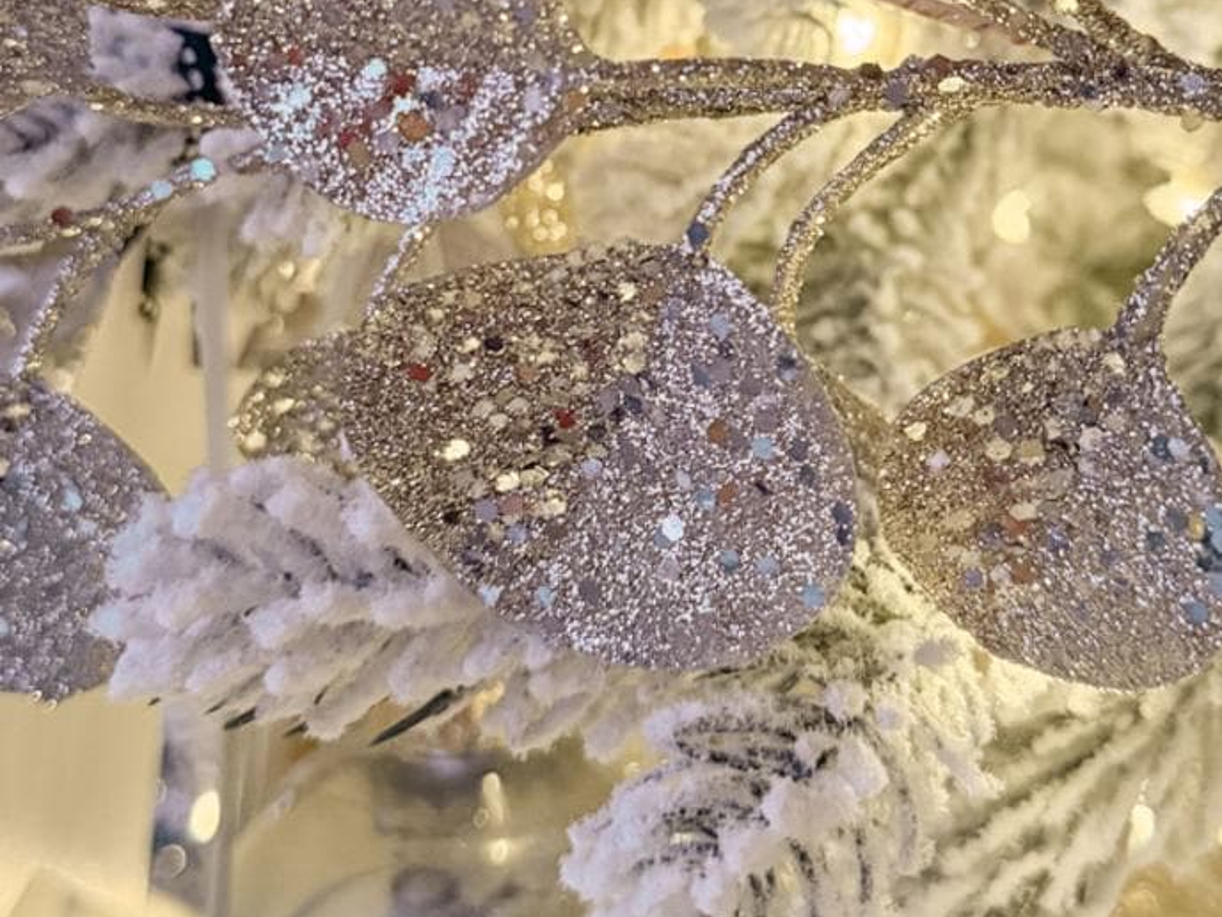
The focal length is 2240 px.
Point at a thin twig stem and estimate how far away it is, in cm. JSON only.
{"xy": [1210, 228], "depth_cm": 21.1}
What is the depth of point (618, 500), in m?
0.214
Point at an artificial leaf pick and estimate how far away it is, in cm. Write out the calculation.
Position in the image: (606, 448)
Endpoints: (338, 338), (848, 558)
Size in the image = √((848 − 338)² + (558 − 338)²) = 555 px
True size ≈ 5.4 cm
Distance = focal length × true size / size in the image = 2240 × 5.4 / 555 = 21.8 cm
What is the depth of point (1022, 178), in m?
0.300
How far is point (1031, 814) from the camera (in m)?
0.255
